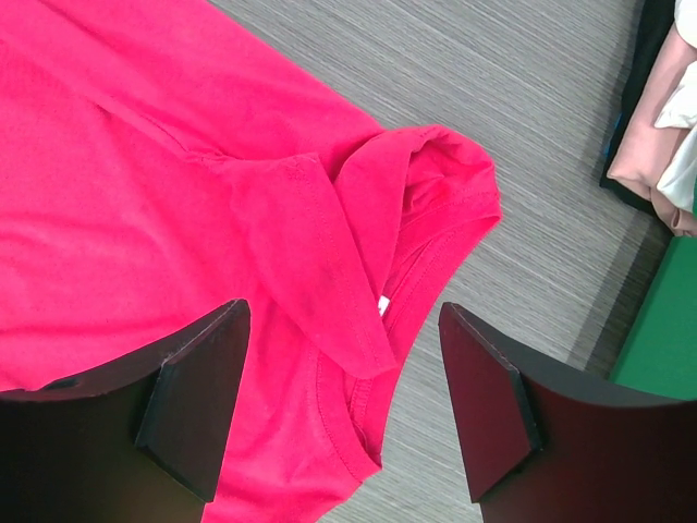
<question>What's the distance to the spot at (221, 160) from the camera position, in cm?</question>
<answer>28.8 cm.</answer>
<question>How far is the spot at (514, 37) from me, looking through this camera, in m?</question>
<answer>0.329 m from the camera.</answer>
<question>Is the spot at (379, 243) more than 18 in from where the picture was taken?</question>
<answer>No.</answer>
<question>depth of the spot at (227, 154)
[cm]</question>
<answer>The depth is 29.3 cm.</answer>
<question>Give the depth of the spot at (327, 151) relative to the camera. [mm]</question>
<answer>It's roughly 296 mm from the lens.</answer>
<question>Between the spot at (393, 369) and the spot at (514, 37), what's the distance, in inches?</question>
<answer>Roughly 10.6 in.</answer>
